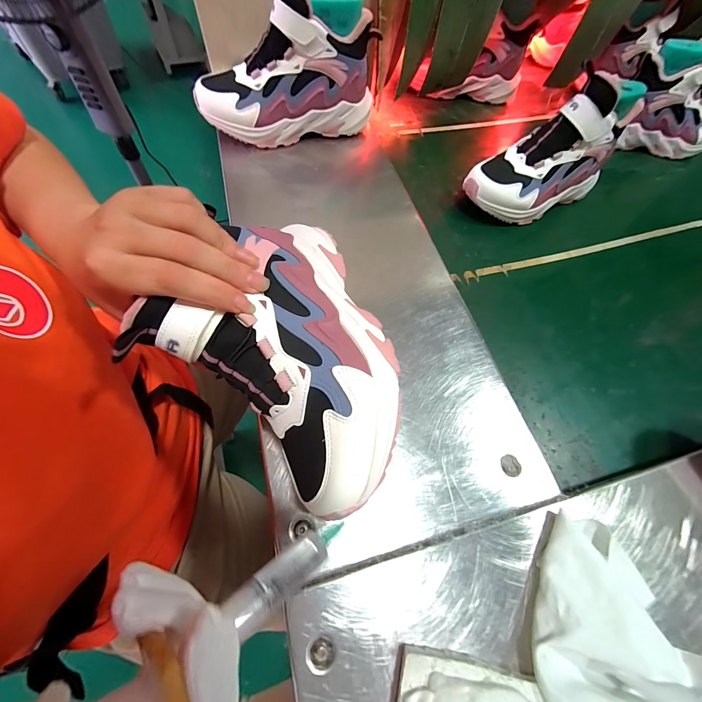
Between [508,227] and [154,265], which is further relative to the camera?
[508,227]

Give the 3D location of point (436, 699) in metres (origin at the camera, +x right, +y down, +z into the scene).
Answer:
(0.049, 0.200, 0.180)

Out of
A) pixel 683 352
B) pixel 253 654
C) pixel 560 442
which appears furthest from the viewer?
pixel 253 654

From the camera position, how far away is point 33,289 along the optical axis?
193mm

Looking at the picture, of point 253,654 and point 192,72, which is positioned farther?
point 192,72

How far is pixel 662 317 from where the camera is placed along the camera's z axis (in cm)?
40.5

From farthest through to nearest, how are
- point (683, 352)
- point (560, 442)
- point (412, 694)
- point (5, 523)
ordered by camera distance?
point (683, 352)
point (560, 442)
point (412, 694)
point (5, 523)

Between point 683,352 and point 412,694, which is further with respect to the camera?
point 683,352

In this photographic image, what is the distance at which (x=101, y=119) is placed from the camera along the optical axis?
2.624ft

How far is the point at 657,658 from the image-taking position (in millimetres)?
195

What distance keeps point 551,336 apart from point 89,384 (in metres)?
0.453

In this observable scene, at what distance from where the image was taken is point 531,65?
0.736 m

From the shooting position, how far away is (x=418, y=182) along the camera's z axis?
48.8 centimetres

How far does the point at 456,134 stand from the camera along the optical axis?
0.560 metres

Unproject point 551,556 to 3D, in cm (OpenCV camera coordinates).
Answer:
(14.7, 15.1, 23.1)

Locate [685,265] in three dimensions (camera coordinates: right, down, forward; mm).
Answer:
(487, -124, 457)

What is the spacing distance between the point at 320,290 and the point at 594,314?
0.371 m

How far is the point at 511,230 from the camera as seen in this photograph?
46.6cm

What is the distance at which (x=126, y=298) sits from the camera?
0.625ft

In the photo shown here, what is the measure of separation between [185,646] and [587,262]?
56.2 cm

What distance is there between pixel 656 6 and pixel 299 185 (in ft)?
2.405

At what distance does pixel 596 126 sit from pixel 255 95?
43.6cm

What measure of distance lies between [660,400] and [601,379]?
6.8 cm
